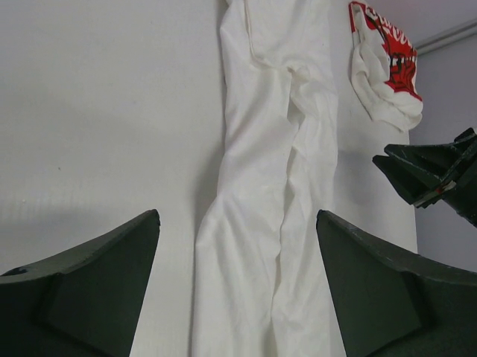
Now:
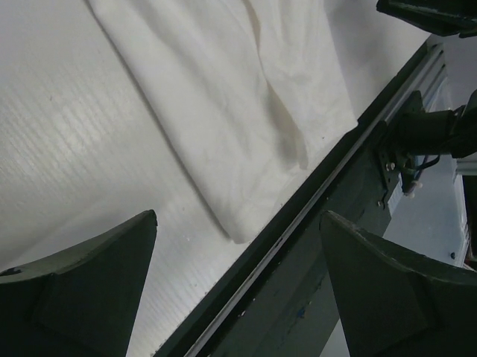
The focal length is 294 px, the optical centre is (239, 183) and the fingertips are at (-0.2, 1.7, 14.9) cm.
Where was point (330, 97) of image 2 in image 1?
[314, 348]
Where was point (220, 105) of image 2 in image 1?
[234, 322]
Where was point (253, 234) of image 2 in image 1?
out of view
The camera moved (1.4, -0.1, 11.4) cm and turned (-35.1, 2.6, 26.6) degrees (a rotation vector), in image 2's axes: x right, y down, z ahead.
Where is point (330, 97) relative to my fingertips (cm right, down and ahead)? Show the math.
Same point in image 1: (314, 348)
Lens distortion: small, but the shift is too small to rely on once the turn is undone
Depth ≈ 30.1 cm
Right of the camera = (x - centre x) × depth / focal length = (330 - 239) × 30.1 / 294 = 9.3 cm
Down from the camera = (y - centre y) × depth / focal length = (97 - 183) × 30.1 / 294 = -8.8 cm
Offset = (right, down, depth) - fingertips = (9.3, -8.8, 30.1) - (-0.2, 1.7, 14.9) = (9.5, -10.5, 15.2) cm
Between the fingers? no
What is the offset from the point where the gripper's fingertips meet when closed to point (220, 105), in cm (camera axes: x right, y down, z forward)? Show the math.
Same point in image 1: (234, 322)
Lens distortion: small, but the shift is too small to rely on once the turn is undone
Depth ≈ 20.2 cm
Right of the camera = (x - centre x) × depth / focal length = (220 - 239) × 20.2 / 294 = -1.3 cm
Down from the camera = (y - centre y) × depth / focal length = (105 - 183) × 20.2 / 294 = -5.4 cm
Offset = (right, down, depth) - fingertips = (-1.3, -5.4, 20.2) - (-0.2, 1.7, 14.9) = (-1.1, -7.1, 5.3) cm
Between the fingers? no
